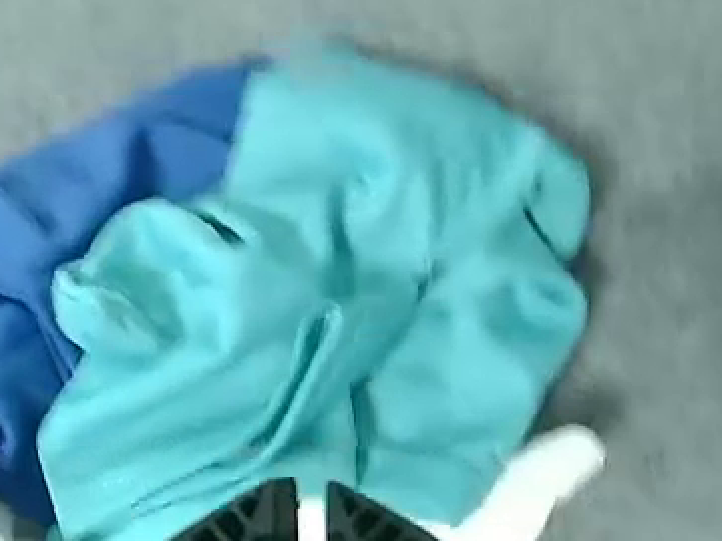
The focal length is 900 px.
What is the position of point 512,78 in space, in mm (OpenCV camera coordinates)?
(54, -68, 330)

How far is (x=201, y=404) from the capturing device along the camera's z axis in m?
0.26

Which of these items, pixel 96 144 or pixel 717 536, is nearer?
pixel 717 536

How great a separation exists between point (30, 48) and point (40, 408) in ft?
0.67

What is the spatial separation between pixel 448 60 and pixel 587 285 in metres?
0.10

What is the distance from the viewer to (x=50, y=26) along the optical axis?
404 mm

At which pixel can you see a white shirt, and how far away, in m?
(534,492), 0.252 m

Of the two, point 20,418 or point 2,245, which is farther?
point 2,245

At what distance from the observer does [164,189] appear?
320mm

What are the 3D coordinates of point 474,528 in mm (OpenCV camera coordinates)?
(33, 75, 256)

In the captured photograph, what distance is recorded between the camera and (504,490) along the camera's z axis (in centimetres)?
25.5

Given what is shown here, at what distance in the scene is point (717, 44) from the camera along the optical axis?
311 millimetres

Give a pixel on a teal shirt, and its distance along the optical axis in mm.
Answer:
(337, 333), 257 mm

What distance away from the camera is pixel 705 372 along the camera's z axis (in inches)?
11.33

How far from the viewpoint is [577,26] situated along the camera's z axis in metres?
0.33

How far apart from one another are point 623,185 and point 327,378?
12.5 cm

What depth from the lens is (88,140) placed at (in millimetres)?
323

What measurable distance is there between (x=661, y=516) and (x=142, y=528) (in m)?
0.16

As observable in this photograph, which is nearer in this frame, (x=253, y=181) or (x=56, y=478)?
(x=56, y=478)
